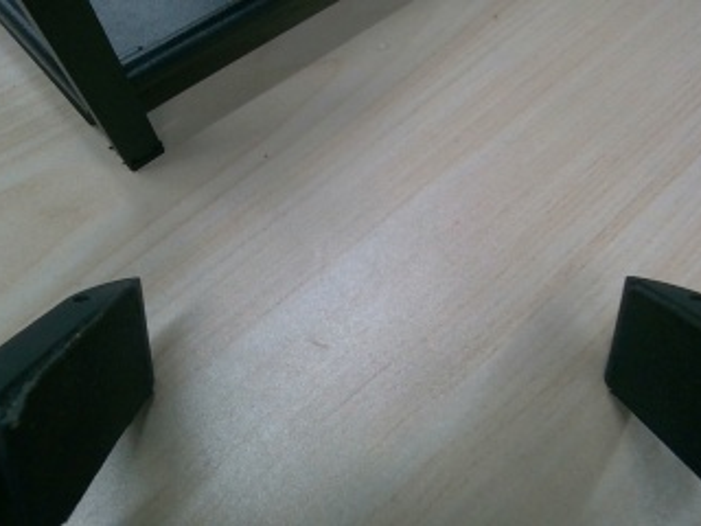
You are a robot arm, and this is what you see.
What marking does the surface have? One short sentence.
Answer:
It has a light wood-grain pattern with streaks running diagonally.
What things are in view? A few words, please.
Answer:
Gripper fingers, a pale surface, part of a black frame
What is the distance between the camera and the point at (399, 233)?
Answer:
13.4 cm
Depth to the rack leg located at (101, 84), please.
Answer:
11.6 cm
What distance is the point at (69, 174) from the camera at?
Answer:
13.9 cm
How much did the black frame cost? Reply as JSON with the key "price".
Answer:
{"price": "can't tell from the photo"}
